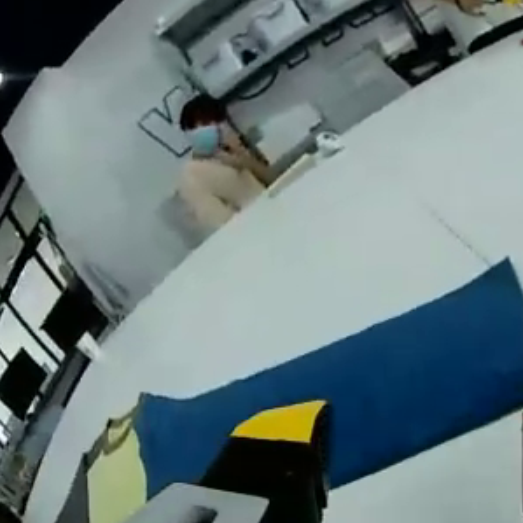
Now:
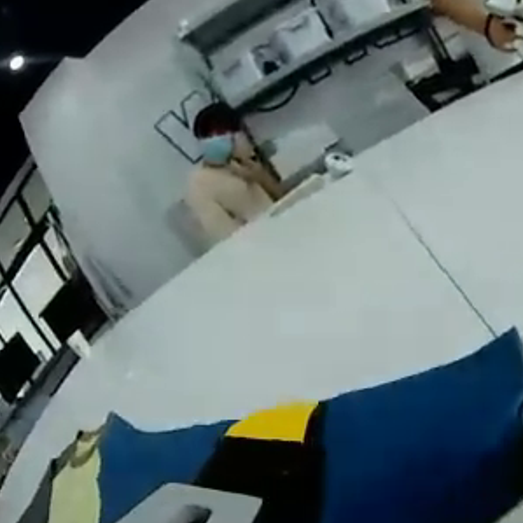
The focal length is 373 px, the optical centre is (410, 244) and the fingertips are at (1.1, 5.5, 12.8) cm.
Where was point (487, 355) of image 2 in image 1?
[486, 282]
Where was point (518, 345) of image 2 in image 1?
[512, 272]
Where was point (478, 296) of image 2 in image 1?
[472, 238]
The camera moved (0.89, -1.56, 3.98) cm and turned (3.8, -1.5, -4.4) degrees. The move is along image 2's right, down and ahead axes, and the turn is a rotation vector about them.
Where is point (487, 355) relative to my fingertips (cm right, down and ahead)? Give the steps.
Same point in image 1: (486, 282)
Lens distortion: too large to triangulate
Estimated depth: about 16.6 cm
Right of the camera: about 3.6 cm
Down from the camera: about 5.2 cm
From the fingertips = (right, down, depth) - fingertips = (3.6, 5.2, 16.6) - (1.1, 5.5, 12.8) = (2.5, -0.3, 3.8) cm
Between the fingers? no
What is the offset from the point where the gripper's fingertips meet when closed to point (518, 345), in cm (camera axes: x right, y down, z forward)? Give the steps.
Same point in image 1: (512, 272)
Lens distortion: too large to triangulate
Estimated depth: about 16.1 cm
Right of the camera: about 4.9 cm
Down from the camera: about 4.6 cm
From the fingertips = (right, down, depth) - fingertips = (4.9, 4.6, 16.1) - (1.1, 5.5, 12.8) = (3.8, -0.9, 3.3) cm
Between the fingers? no
